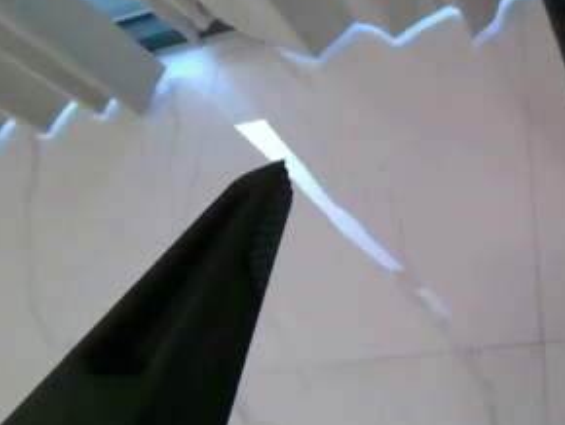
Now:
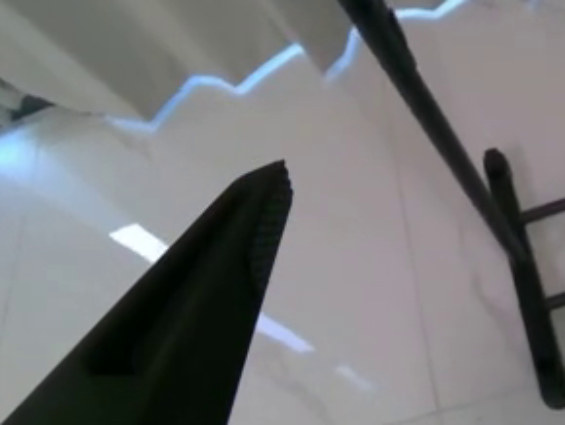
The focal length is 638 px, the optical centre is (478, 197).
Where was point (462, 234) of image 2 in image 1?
out of view
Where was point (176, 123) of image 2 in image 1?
[337, 62]
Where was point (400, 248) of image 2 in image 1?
[524, 202]
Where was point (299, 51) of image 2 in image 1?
[454, 14]
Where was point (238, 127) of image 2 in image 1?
[391, 73]
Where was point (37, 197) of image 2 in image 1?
[216, 109]
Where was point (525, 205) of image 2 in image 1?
out of view
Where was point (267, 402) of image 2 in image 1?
[400, 310]
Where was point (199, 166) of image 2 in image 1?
[355, 103]
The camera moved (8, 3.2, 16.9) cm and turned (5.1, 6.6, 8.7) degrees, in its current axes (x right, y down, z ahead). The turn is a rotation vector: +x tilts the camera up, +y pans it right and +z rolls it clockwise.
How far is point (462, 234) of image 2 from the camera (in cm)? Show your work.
Match in image 1: out of view, so can't triangulate
Depth ≈ 99.2 cm
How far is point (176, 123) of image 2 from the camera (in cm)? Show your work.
Match in image 1: (337, 62)
Lens distortion: small
Corrected for the turn = (337, 62) rotated by (-5.1, -6.6, -8.7) degrees = (245, 145)
Disparity in x = 245 - 176 = 69 px
Pixels from centre = 245 - 478 = -233 px
Depth = (focal length · move right - pixels from centre · move ahead) / disparity = (638 · 8 - (-233) · 16.9) / 69 = (5104 - (-3937.7)) / 69 = 9041.7 / 69 = 131.0 cm
